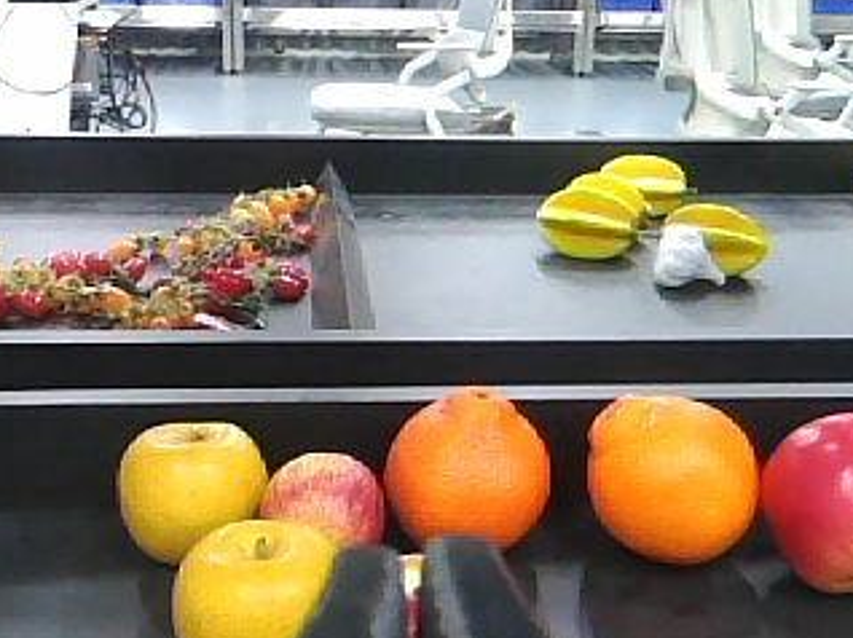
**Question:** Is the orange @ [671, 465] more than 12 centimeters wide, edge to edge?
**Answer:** No.

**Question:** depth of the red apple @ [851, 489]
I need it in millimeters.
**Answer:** 673

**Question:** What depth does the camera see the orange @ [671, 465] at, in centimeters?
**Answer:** 69.9

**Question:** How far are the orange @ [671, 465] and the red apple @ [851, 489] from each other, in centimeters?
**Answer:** 8.9

